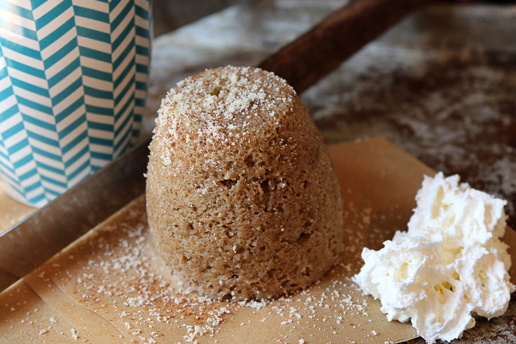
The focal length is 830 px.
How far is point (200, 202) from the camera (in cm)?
30.4
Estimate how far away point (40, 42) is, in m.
0.321
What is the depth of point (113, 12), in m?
0.331
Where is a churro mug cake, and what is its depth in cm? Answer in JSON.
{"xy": [241, 186], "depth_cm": 29.9}
